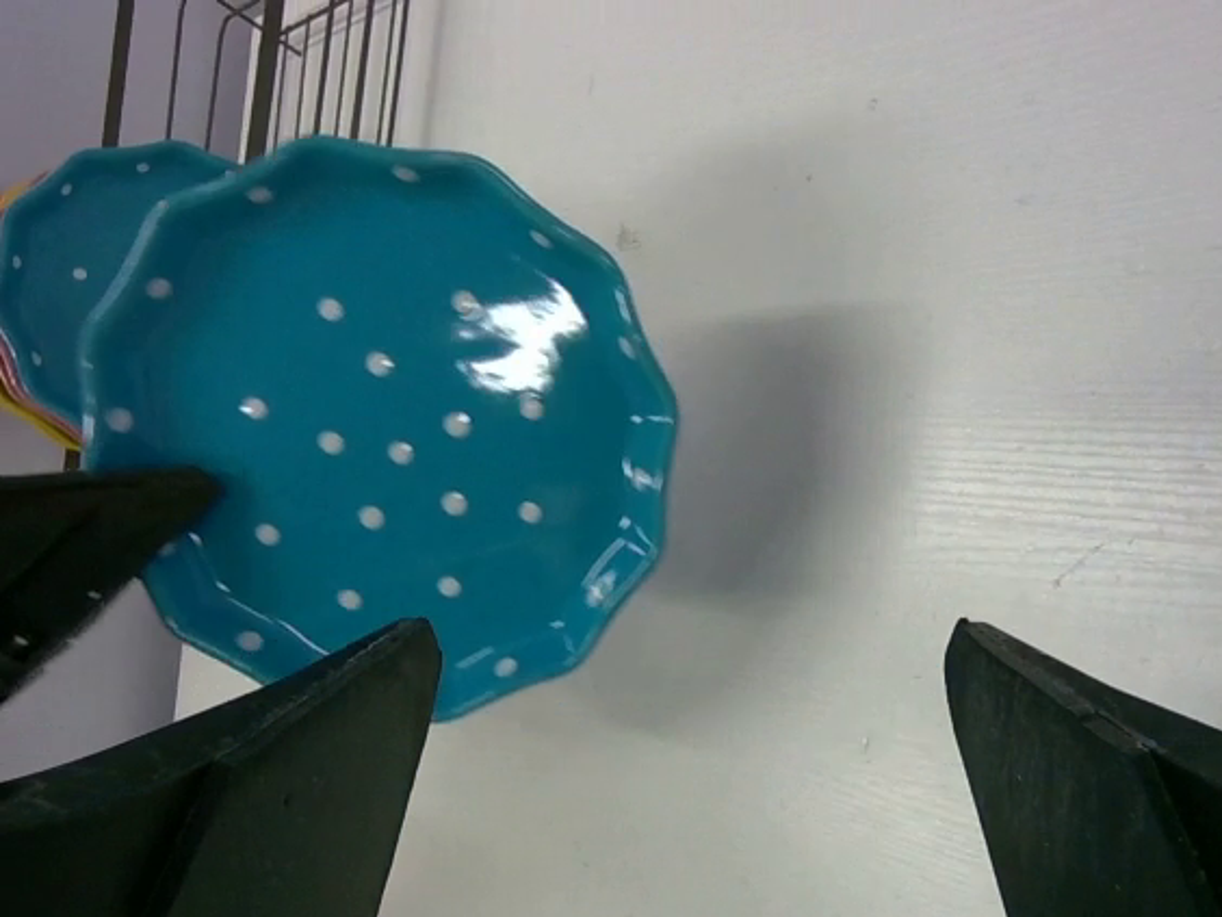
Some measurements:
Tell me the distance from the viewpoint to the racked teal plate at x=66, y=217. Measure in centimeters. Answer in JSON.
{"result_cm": 48.6}
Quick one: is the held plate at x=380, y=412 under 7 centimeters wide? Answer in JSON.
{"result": false}
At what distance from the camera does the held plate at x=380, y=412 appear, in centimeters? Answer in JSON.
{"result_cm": 28.6}
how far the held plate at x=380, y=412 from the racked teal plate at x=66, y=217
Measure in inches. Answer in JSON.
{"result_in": 13.9}
